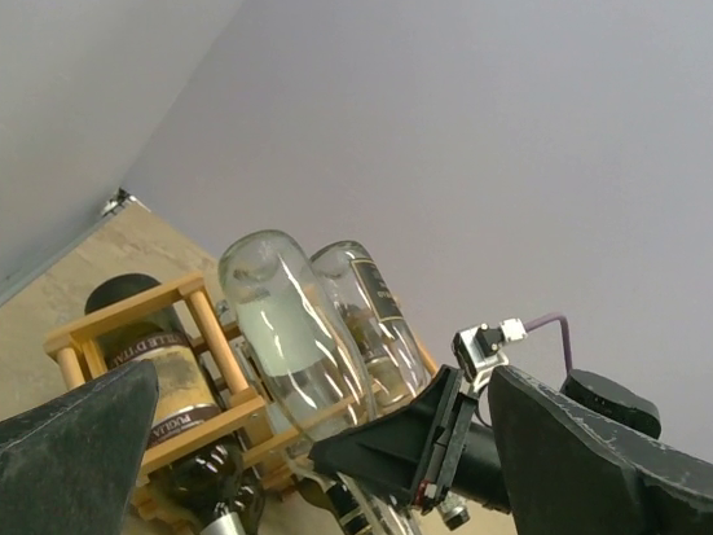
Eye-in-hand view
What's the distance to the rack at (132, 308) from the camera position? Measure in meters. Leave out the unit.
0.437

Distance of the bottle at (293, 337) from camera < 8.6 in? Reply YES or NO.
NO

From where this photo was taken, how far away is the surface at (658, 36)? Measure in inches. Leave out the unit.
30.7

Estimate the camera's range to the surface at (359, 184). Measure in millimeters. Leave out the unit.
899

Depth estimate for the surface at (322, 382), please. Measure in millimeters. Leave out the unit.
454

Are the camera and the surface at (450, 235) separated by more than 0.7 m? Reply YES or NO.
YES

